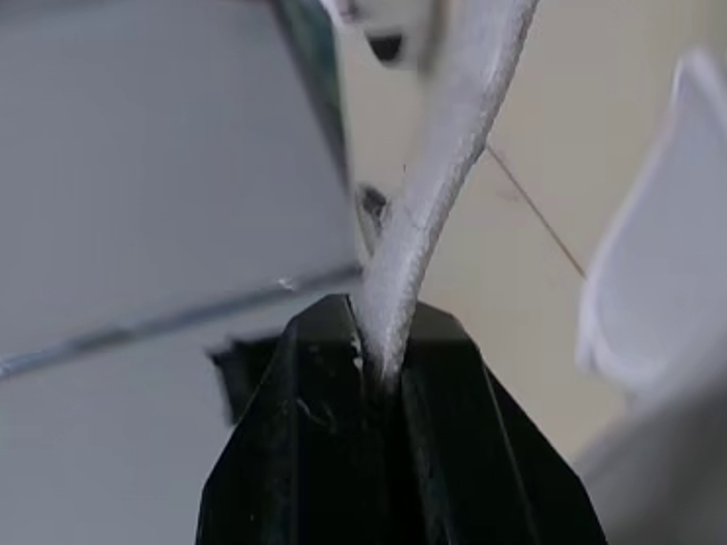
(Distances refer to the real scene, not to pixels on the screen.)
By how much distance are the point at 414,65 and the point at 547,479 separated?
0.461 meters

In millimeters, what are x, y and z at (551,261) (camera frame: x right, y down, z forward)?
(92, -5, 387)

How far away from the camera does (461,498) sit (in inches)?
2.45

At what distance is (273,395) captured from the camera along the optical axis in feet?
0.228

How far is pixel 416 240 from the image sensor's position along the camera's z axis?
7.6cm

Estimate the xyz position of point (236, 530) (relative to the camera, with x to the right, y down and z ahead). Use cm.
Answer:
(-1.0, 2.0, 6.0)

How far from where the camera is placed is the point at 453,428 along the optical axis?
6.7cm

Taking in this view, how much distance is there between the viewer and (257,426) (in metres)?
0.067

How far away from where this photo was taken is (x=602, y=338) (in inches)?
11.86

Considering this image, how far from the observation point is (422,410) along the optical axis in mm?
68

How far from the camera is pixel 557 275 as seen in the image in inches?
15.08

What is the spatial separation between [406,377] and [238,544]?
0.022 meters

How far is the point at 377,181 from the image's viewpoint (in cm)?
74.2

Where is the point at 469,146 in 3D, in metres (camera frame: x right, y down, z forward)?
(0.010, -0.012, 0.074)
